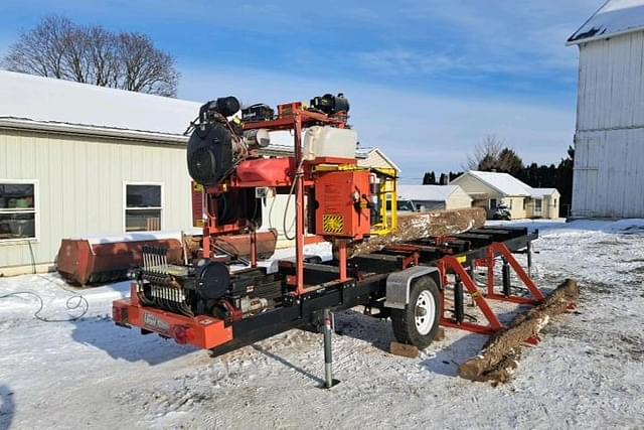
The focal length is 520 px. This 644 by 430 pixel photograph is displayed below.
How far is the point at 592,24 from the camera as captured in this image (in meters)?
22.5

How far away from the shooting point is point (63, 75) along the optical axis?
130ft

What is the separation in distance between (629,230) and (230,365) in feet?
55.4

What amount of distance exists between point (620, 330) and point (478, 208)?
4910mm

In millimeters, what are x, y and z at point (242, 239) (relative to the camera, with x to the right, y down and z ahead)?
(-1908, 576, 12398)

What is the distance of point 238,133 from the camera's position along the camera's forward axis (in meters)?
5.23

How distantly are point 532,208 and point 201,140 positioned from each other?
5359cm

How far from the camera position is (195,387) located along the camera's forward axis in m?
4.96

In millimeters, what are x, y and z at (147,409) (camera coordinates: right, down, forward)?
(-1502, 1671, 4473)

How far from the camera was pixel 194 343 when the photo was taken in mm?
4156

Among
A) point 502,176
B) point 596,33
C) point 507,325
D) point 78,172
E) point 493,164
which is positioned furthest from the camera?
point 493,164

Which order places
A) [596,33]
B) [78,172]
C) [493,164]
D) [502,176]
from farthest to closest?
[493,164], [502,176], [596,33], [78,172]

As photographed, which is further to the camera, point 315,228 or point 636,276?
point 636,276

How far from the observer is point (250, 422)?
4.20 m

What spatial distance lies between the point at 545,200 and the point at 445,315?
50988mm

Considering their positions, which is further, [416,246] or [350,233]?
[416,246]

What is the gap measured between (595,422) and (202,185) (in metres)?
4.03

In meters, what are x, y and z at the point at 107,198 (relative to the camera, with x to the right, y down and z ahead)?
(-4.91, -0.37, 11.89)

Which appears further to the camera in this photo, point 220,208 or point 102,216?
point 102,216

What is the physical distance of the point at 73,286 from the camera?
9.88m

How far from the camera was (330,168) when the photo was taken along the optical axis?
506 cm

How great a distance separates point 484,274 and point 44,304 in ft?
27.0

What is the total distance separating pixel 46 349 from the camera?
616cm
